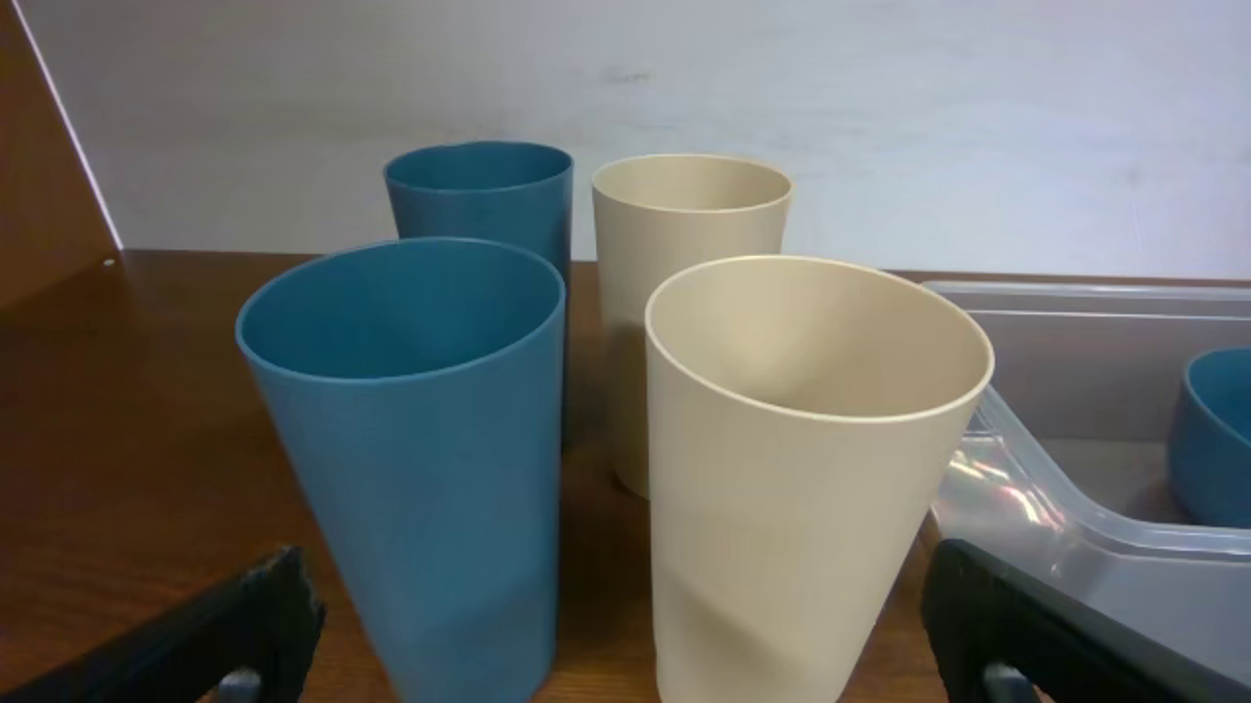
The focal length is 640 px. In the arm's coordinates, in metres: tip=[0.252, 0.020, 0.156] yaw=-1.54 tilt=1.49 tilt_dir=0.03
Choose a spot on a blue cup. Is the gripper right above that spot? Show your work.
Blue cup: pixel (397, 338)
Where the gripper would land: below the image
Gap right in the image ≈ -0.082 m
Gap up in the image ≈ 0.135 m
Image right, in the arm's axes = (cos(yaw), sin(yaw)) = (cos(-1.54), sin(-1.54)) = (0.031, -1.000)
Image up, in the arm's axes = (-sin(yaw), cos(yaw)) = (1.000, 0.031)
Move = gap right × image right + gap up × image up = -0.082 × (0.031, -1.000) + 0.135 × (1.000, 0.031) = (0.132, 0.086) m
New position = tip + move = (0.252, 0.020) + (0.132, 0.086) = (0.384, 0.106) m
Length of the move = √(0.132² + 0.086²) = 0.158 m
Lined up (within 0.02 m)? 0.158 ≥ 0.02, so no
